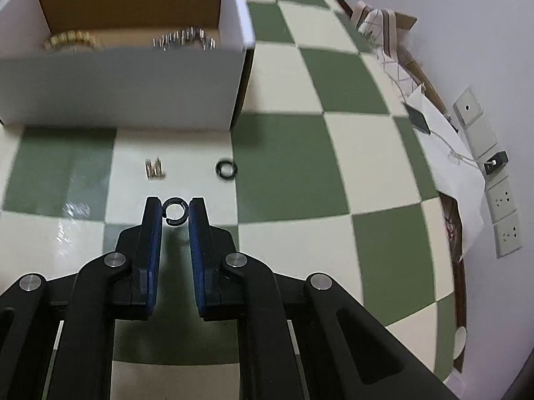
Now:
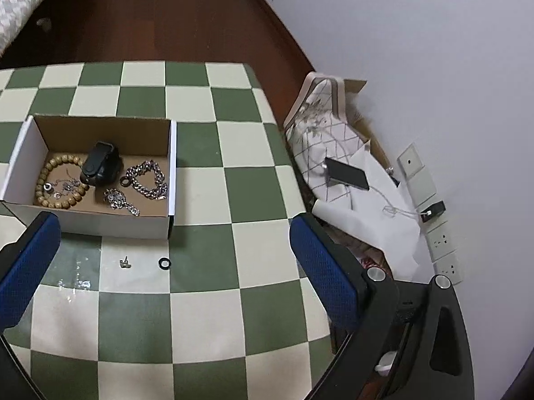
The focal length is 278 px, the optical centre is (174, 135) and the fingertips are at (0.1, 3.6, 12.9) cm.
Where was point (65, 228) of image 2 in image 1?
[58, 122]
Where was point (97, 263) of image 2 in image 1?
[105, 171]
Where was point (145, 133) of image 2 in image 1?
out of view
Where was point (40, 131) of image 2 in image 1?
out of view
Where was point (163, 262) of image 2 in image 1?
[224, 166]
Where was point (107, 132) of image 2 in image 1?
out of view
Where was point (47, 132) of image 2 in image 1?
[48, 0]
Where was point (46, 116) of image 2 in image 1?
out of view
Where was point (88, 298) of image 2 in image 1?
[85, 235]
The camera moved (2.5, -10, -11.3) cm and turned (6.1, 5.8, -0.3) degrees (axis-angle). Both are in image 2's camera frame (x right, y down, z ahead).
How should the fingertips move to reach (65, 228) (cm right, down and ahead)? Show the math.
Same point in image 1: (58, 122)
Lens distortion: too large to triangulate
Estimated depth ≈ 28.1 cm
Right of the camera ≈ -12.2 cm
Down from the camera ≈ 10.4 cm
Offset = (right, down, depth) - fingertips = (-12.2, 10.4, 28.1) - (0.1, 3.6, 12.9) = (-12.3, 6.8, 15.2) cm
Between the fingers? no
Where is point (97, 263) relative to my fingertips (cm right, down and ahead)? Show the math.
Same point in image 1: (105, 171)
Lens distortion: too large to triangulate
Estimated depth ≈ 27.4 cm
Right of the camera ≈ -8.5 cm
Down from the camera ≈ 14.1 cm
Offset = (right, down, depth) - fingertips = (-8.5, 14.1, 27.4) - (0.1, 3.6, 12.9) = (-8.6, 10.5, 14.5) cm
Between the fingers? no
